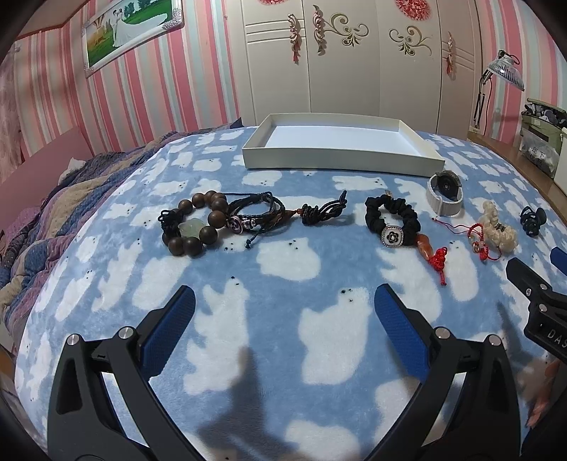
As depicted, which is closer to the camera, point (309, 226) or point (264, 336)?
point (264, 336)

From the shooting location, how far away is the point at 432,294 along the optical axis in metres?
0.160

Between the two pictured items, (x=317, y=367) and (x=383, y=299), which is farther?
(x=317, y=367)

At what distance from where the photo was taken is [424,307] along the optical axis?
0.153 meters

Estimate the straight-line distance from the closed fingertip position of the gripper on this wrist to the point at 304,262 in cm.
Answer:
8.1

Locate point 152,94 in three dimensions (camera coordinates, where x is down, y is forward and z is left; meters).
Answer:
(-1.317, 1.597, 1.311)

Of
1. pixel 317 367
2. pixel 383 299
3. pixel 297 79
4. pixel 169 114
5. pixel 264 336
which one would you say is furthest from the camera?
pixel 169 114

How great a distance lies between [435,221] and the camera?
0.775 feet

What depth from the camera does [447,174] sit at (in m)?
0.262

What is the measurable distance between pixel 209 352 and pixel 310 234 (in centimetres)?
15.6

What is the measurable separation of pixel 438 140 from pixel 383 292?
1.962ft

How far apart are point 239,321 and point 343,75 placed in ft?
4.301

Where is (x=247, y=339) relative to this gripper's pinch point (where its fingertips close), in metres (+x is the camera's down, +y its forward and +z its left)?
(0.053, 0.022, 0.028)

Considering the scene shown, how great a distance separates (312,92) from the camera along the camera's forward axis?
3.569ft

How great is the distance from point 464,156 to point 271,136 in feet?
1.616

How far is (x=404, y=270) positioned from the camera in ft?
0.616

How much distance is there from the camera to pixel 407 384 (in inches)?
4.25

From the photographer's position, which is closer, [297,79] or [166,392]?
[166,392]

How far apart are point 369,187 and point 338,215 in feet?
0.322

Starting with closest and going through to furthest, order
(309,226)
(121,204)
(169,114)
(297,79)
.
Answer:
(309,226) < (121,204) < (297,79) < (169,114)

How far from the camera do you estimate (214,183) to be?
33.6 centimetres

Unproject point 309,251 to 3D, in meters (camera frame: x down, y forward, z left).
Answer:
(0.025, 0.218, -0.026)

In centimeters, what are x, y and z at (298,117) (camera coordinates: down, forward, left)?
(-28.6, 52.3, -3.9)

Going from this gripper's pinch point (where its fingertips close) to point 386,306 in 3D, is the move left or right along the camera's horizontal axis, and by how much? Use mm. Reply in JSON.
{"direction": "right", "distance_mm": 53}

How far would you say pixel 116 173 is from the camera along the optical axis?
108.7 cm

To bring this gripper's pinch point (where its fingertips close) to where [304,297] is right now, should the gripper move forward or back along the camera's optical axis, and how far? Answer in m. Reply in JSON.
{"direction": "forward", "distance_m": 0.049}

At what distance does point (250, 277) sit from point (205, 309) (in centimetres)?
5.2
